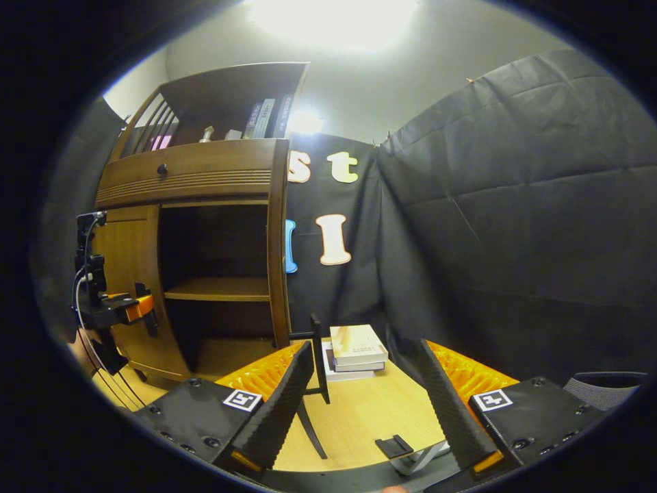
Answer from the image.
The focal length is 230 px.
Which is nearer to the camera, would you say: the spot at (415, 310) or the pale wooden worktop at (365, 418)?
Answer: pale wooden worktop at (365, 418)
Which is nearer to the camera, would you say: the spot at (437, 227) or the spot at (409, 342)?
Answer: spot at (437, 227)
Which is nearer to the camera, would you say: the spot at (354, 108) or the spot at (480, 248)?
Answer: spot at (480, 248)
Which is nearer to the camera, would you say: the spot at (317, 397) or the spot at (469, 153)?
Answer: spot at (317, 397)
